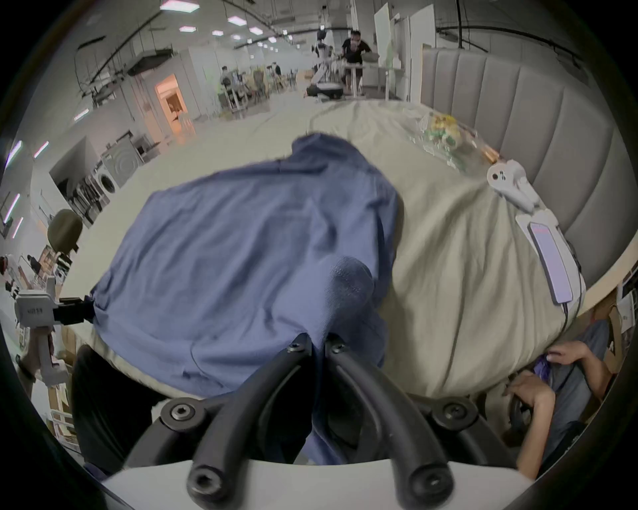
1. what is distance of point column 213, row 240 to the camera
26.6 centimetres
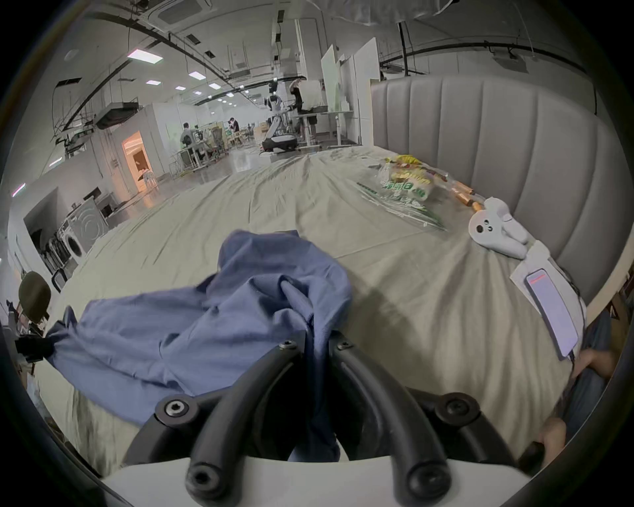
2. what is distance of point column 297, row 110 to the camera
296.7 centimetres
